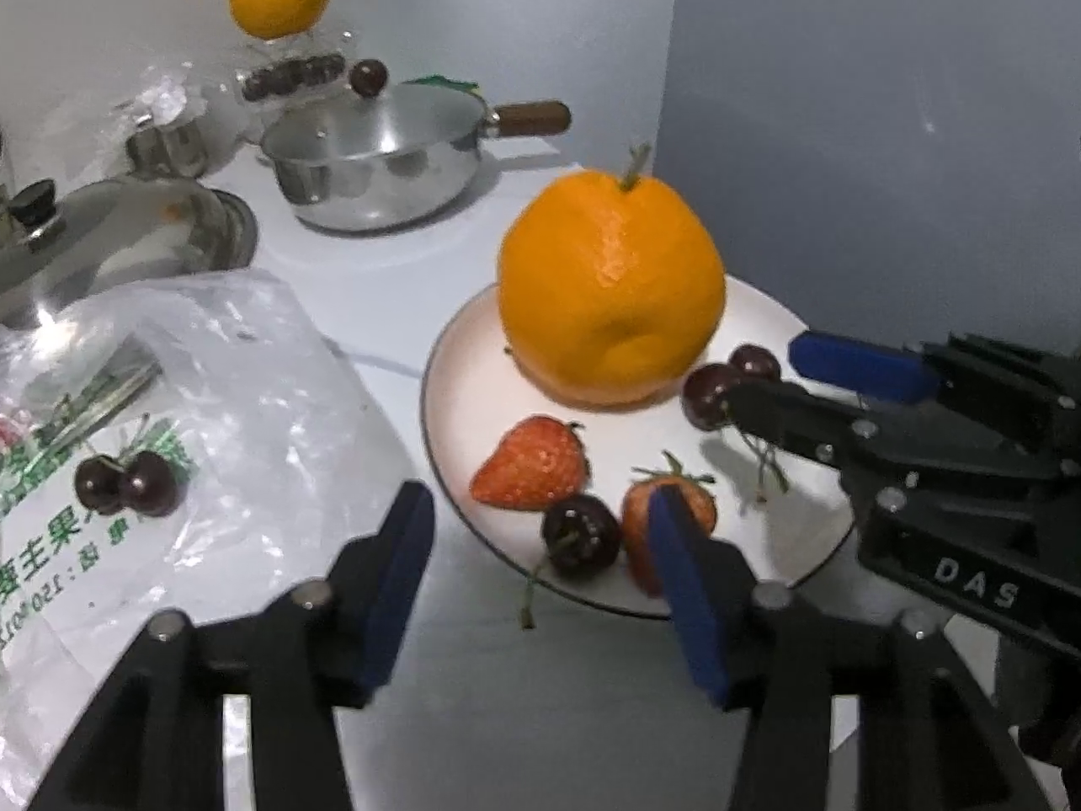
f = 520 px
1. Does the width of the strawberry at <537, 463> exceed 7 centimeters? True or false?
false
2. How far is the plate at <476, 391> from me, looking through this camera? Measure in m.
Measured from the camera, the plate at <476, 391> is 0.220 meters away.
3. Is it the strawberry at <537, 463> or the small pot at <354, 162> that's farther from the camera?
Checking the strawberry at <537, 463> against the small pot at <354, 162>, the farther from the camera turns out to be the small pot.
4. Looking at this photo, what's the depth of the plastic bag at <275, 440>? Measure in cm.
From the lens, the plastic bag at <275, 440> is about 15.4 centimeters away.
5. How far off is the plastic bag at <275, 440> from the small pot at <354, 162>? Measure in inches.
The actual distance between the small pot at <354, 162> and the plastic bag at <275, 440> is close to 7.8 inches.
